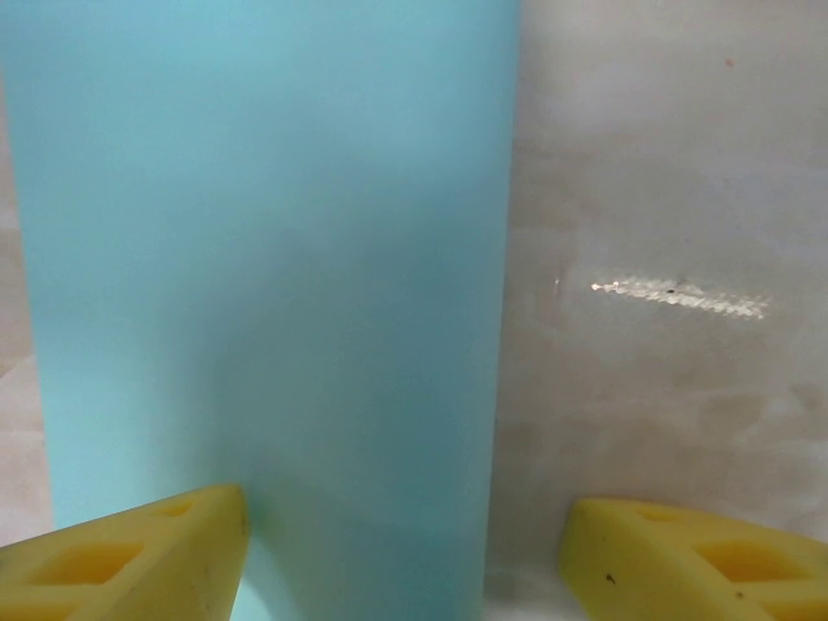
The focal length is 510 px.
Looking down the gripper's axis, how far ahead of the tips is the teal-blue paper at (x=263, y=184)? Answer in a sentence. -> The fingertips would come level with the teal-blue paper at (x=263, y=184) after a forward move of 0.009 m.
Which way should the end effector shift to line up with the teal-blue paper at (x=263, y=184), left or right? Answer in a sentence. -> Relative to the end effector, the teal-blue paper at (x=263, y=184) falls on the left.
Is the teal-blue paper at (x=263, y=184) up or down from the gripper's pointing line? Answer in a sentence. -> To aim directly at the teal-blue paper at (x=263, y=184), the end effector must shift, in its own frame, up.
